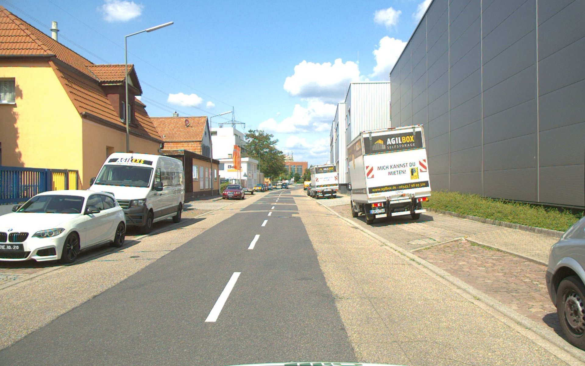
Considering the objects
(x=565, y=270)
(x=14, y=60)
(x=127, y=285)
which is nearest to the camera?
(x=565, y=270)

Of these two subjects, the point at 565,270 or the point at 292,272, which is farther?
the point at 292,272

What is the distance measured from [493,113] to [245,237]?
10.8m

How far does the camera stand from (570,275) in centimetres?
498

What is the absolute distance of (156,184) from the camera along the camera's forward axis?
53.3 ft

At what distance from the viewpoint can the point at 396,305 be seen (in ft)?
20.5

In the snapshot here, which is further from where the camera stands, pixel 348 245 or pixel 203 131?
pixel 203 131

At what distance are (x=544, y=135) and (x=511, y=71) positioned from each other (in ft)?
11.2

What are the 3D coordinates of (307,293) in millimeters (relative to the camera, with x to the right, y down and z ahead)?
(140, 1529, 6939)

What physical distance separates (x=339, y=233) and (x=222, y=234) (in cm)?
367

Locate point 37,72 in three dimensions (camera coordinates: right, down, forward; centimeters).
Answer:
(-1007, -397, 1911)

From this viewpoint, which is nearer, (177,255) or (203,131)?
(177,255)

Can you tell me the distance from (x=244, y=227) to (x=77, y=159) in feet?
25.4

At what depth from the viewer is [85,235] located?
10.7m

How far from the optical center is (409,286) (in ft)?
24.4

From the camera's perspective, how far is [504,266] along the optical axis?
894cm

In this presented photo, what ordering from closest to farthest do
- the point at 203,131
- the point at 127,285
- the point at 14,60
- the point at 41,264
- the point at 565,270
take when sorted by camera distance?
the point at 565,270
the point at 127,285
the point at 41,264
the point at 14,60
the point at 203,131

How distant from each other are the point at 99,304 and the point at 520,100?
47.5 feet

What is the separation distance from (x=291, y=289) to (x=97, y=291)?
2.87m

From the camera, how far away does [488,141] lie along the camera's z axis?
19220 millimetres

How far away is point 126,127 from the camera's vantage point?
2447 cm

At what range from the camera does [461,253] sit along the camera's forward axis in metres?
10.6

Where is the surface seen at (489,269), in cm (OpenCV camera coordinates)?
(344, 152, 881)
